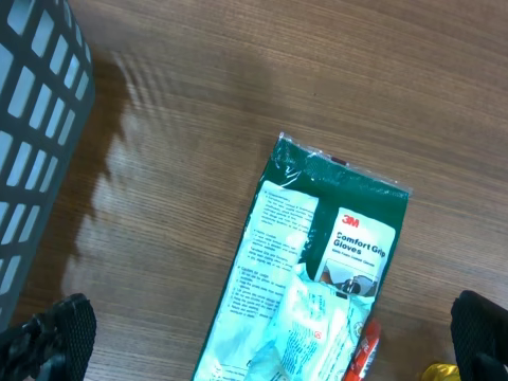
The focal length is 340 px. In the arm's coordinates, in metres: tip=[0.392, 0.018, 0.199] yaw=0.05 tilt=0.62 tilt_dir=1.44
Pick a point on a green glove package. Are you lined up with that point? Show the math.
Green glove package: pixel (323, 223)
Spot straight below the gripper: (243, 265)
Offset right in the picture ≈ 0.068 m
Offset up in the picture ≈ 0.036 m
Picture right, in the arm's axes = (cos(yaw), sin(yaw)) = (cos(0.05), sin(0.05)) = (0.999, 0.050)
Picture up, in the arm's axes = (-sin(yaw), cos(yaw)) = (-0.050, 0.999)
Move = offset right × picture right + offset up × picture up = 0.068 × (0.999, 0.050) + 0.036 × (-0.050, 0.999) = (0.066, 0.039) m
Target = tip + move = (0.392, 0.018) + (0.066, 0.039) = (0.458, 0.057) m
Distance to move = √(0.066² + 0.039²) = 0.077 m
Lined up (within 0.02 m)? 0.077 ≥ 0.02, so no
